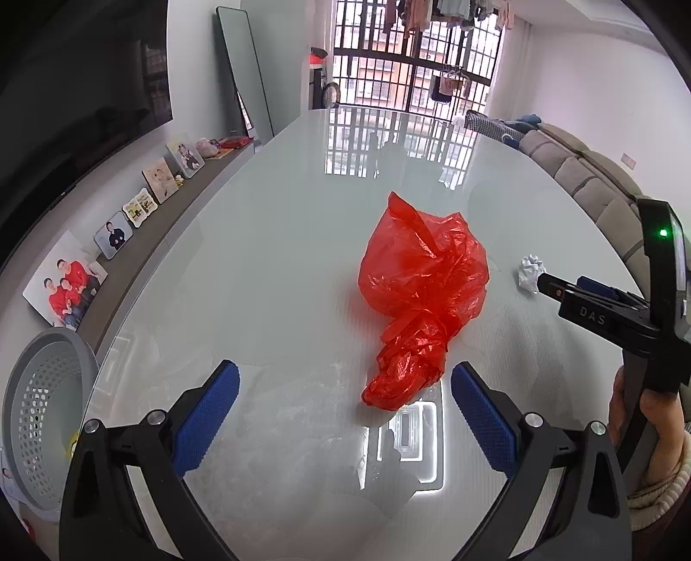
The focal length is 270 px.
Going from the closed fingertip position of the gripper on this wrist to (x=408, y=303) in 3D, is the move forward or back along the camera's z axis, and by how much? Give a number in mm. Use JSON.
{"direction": "forward", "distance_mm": 43}

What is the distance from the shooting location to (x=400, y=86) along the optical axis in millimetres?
2890

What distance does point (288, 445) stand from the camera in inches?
5.63

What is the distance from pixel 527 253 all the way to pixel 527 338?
152 mm

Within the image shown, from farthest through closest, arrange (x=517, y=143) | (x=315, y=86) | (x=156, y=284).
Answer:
1. (x=315, y=86)
2. (x=517, y=143)
3. (x=156, y=284)

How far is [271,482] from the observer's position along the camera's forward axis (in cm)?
12.5

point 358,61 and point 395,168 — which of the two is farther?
point 358,61

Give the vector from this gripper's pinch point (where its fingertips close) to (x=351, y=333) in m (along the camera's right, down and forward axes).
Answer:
(0.005, 0.000, 0.073)

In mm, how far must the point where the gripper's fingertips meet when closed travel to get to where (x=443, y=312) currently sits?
71

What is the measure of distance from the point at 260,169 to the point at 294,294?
27.9 centimetres

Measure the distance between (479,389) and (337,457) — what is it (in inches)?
4.08

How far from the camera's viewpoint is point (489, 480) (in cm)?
12.6

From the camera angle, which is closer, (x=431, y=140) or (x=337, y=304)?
(x=337, y=304)

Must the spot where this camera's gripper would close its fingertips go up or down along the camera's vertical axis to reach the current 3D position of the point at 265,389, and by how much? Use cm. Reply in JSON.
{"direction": "down", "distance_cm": 3.5}

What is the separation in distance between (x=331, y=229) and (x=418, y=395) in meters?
0.20

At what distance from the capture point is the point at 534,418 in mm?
61

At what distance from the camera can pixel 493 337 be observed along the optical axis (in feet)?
0.68

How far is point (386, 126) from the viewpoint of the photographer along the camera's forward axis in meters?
0.64

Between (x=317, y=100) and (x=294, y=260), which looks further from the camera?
(x=317, y=100)

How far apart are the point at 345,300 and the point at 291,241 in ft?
0.31

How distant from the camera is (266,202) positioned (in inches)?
12.67

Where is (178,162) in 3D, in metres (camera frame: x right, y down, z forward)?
(-0.842, -0.639, 1.026)

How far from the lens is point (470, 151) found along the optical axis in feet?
1.94

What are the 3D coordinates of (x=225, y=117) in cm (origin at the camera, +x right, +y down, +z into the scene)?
(-88.6, -126.6, 150.3)

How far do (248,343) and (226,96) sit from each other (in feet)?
6.75

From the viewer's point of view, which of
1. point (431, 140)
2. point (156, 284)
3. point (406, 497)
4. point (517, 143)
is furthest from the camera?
point (517, 143)

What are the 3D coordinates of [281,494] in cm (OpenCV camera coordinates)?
(-3.9, 12.4, 12.1)
